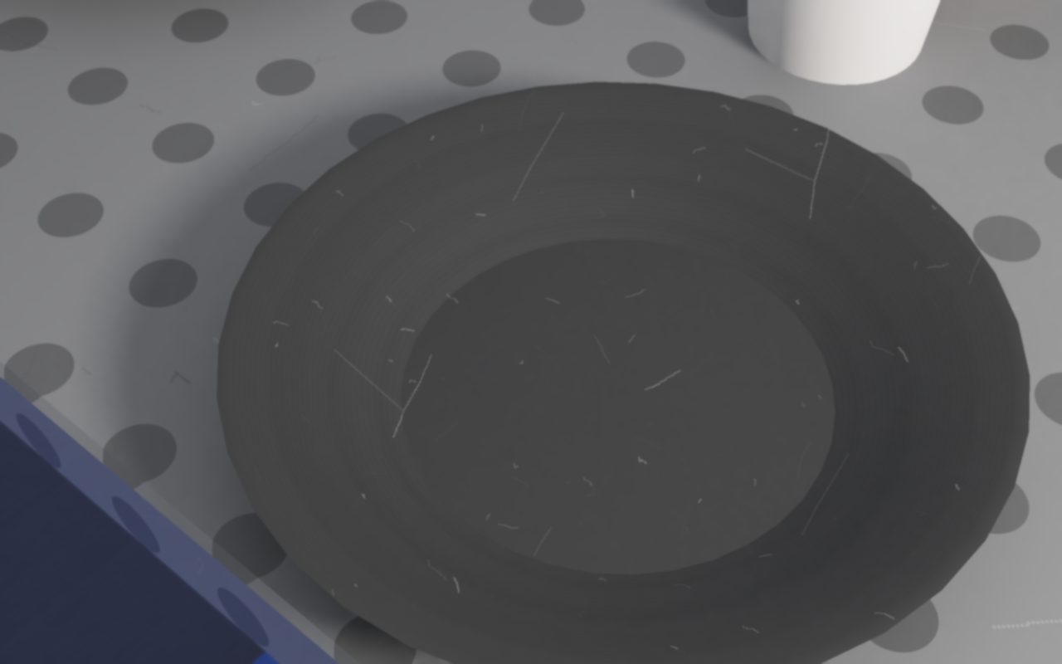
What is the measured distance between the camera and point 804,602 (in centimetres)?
27.0

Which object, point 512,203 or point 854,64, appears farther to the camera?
point 854,64

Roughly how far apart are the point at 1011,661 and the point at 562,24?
0.716 feet

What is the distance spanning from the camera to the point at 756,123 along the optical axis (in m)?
0.353

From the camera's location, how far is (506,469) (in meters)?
0.305

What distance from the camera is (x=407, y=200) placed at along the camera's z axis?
0.344 metres

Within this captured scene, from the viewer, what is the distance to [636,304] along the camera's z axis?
33.7cm

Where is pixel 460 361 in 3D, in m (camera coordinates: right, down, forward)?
(-0.016, 0.007, 0.325)

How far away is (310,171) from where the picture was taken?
1.227 feet

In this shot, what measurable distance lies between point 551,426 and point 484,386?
0.018m

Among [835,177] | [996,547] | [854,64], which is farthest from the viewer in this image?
[854,64]

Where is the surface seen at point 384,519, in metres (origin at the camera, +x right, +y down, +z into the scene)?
(-0.029, 0.037, 0.289)

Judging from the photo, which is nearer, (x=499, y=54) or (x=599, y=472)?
(x=599, y=472)

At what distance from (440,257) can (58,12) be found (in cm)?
15.7

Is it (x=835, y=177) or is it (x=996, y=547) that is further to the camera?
(x=835, y=177)

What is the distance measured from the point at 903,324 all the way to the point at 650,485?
6.8 cm

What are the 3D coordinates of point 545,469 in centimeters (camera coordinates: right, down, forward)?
(0.3, 2.9, 30.5)

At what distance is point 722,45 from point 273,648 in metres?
0.207

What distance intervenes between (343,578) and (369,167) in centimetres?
11.3

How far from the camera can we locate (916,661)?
0.279m

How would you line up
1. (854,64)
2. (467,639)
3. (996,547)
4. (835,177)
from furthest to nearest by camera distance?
(854,64) → (835,177) → (996,547) → (467,639)

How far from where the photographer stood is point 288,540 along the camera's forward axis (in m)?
0.272

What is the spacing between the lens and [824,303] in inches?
13.08
